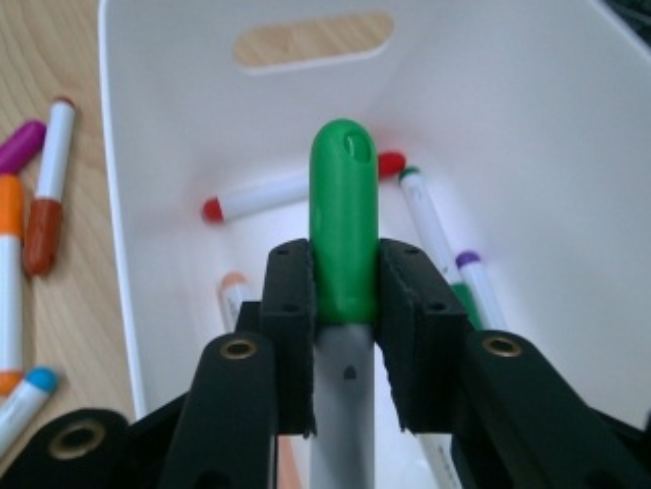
depth reading for the white bin located at (548, 153):
8.2 inches
distance between the white bin located at (548, 153) and the green-capped marker located at (344, 219):
6.0 inches
the green-capped marker located at (344, 219) depth (from camera):
3.9 inches
deeper object, the point at (554, 308) vs the point at (430, 174):
The point at (430, 174)
